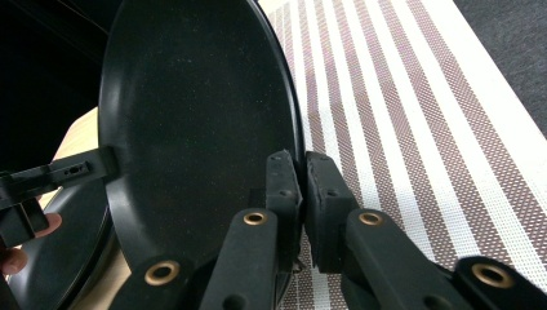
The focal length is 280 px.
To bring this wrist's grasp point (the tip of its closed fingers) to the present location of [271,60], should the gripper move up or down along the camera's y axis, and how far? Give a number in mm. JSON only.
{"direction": "up", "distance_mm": 47}

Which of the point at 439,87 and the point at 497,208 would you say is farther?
the point at 439,87

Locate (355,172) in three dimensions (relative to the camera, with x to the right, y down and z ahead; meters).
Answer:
(0.064, 0.014, 0.218)

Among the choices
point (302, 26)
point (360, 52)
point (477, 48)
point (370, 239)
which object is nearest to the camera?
point (370, 239)

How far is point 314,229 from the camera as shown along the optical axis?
0.271 feet

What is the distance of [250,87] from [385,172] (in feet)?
0.39

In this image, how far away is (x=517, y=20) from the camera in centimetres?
87.8

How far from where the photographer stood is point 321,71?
0.29 m

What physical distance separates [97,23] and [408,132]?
1813 mm

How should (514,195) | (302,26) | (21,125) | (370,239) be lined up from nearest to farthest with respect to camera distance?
(370,239) → (514,195) → (302,26) → (21,125)

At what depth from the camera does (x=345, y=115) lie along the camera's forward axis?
250 mm

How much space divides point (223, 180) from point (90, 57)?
1688 mm

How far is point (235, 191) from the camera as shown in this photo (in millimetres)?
170

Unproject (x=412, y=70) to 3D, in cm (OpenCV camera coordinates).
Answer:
(11.7, -7.1, 23.4)

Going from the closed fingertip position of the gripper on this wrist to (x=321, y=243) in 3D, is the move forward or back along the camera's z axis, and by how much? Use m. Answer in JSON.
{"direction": "back", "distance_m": 0.035}

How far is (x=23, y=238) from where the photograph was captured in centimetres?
21.9

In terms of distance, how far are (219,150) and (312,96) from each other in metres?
0.14

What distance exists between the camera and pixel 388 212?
0.624ft

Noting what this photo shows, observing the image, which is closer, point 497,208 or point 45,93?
point 497,208

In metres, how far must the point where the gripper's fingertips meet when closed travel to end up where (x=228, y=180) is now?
0.07

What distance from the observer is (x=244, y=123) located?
0.538 feet

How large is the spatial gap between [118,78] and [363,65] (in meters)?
0.22

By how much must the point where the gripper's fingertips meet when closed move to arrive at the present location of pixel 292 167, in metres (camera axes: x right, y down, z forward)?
(-0.002, -0.002, -0.017)

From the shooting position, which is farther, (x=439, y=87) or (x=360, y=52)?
(x=360, y=52)

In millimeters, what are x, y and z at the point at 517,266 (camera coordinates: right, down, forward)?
(126, 58, 144)

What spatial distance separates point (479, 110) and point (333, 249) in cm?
17.7

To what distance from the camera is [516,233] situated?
150 mm
